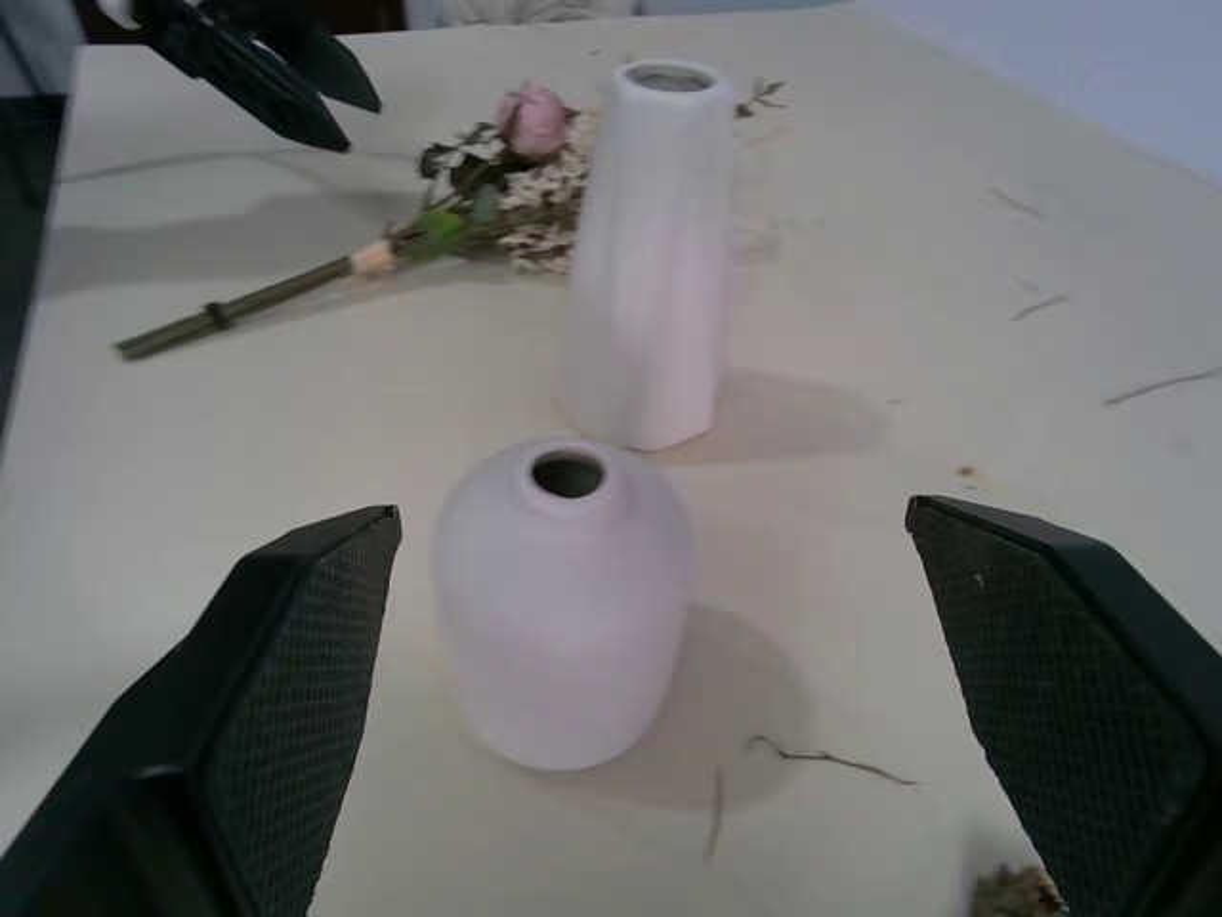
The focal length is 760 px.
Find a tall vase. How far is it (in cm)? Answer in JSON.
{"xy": [642, 352], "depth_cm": 30.2}
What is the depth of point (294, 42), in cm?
39.9
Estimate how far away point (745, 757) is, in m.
0.24
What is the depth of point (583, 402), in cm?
33.2
